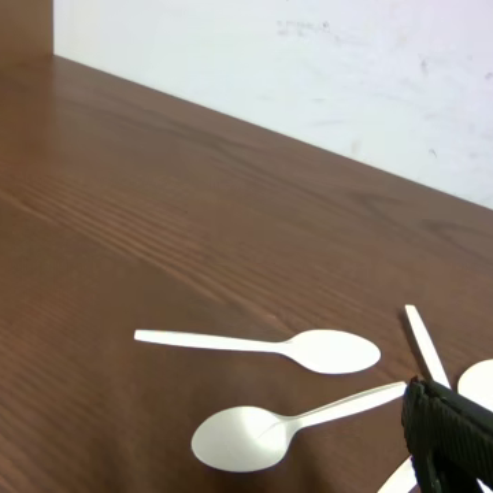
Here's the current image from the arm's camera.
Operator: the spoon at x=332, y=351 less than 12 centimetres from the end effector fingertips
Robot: No
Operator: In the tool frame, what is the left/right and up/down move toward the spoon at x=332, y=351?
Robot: 10.0 centimetres to the right, 13.0 centimetres down
